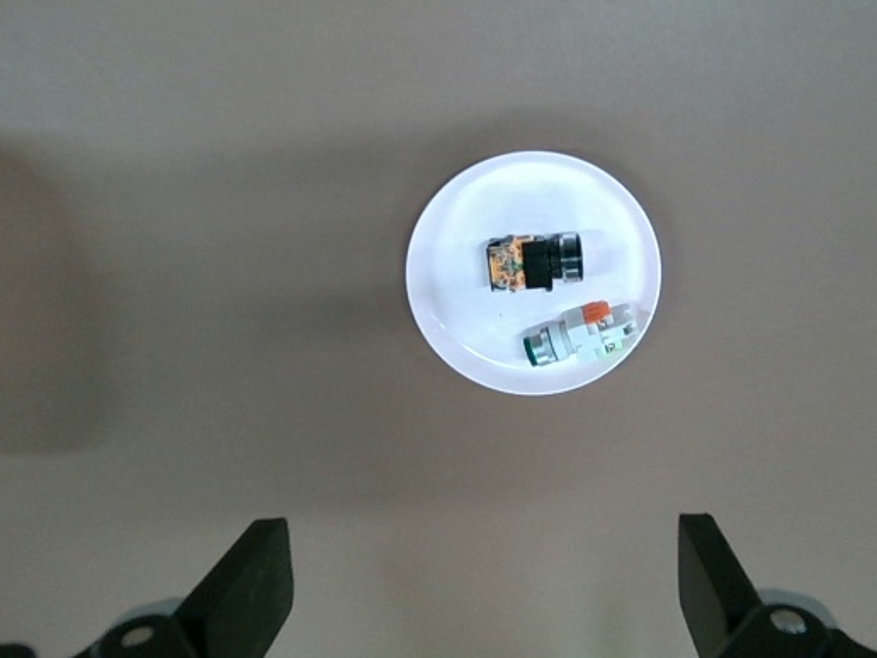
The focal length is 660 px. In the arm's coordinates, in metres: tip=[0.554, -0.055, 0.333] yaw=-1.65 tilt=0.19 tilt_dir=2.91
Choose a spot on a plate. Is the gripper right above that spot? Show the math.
Plate: at (517, 192)
Going straight down, the gripper lands at: (519, 240)
Error right in the image ≈ -0.001 m
Error up in the image ≈ 0.031 m
Image right, in the arm's axes = (cos(yaw), sin(yaw)) = (cos(-1.65), sin(-1.65)) = (-0.079, -0.997)
Image up, in the arm's axes = (-sin(yaw), cos(yaw)) = (0.997, -0.079)
Move = error right * image right + error up * image up = -0.001 * (-0.079, -0.997) + 0.031 * (0.997, -0.079) = (0.031, -0.001) m
Target = tip + move = (0.554, -0.055) + (0.031, -0.001) = (0.585, -0.056) m
Length of the move = sqrt(0.031^2 + (-0.001)^2) = 0.031 m
Lined up (within 0.02 m)? 0.031 >= 0.02, so no
